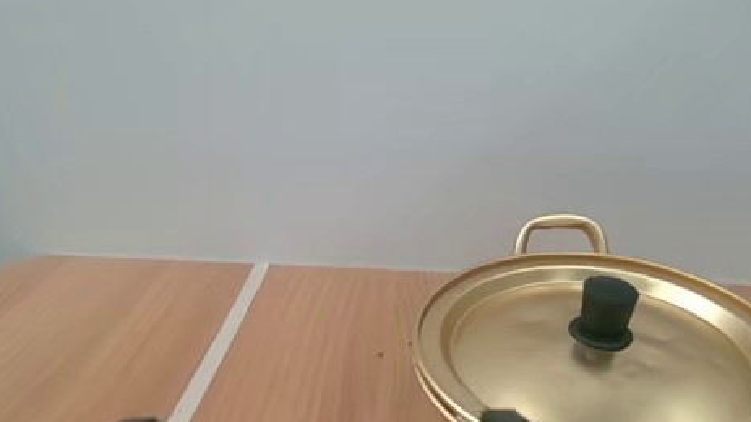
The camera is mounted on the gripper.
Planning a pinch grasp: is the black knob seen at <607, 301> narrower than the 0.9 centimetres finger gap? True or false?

False.

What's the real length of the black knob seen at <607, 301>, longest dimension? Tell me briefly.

About 3.2 centimetres.

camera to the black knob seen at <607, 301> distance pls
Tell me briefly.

26.6 centimetres.

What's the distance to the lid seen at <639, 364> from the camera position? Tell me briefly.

About 27.1 centimetres from the camera.

